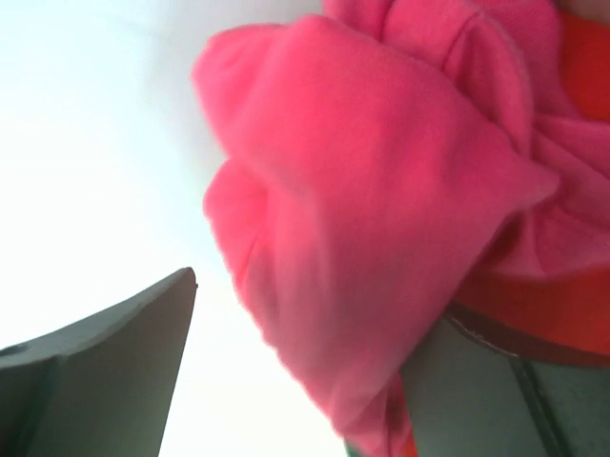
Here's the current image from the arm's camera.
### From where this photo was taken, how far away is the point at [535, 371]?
2.5 in

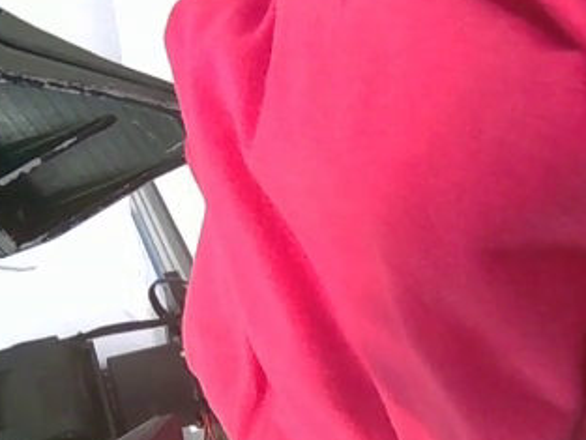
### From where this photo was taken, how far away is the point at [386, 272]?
4.6 in

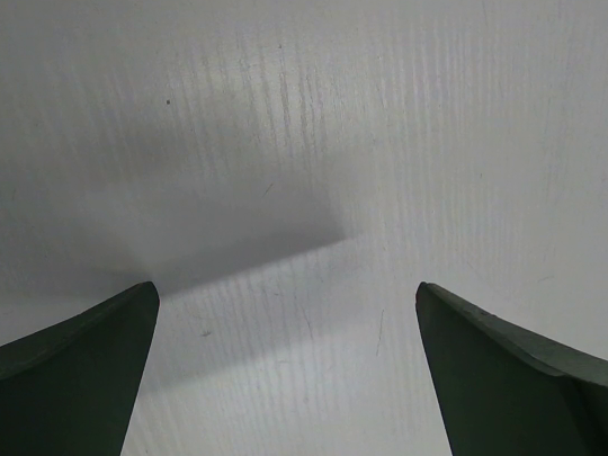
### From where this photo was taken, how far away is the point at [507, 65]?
6.8 in

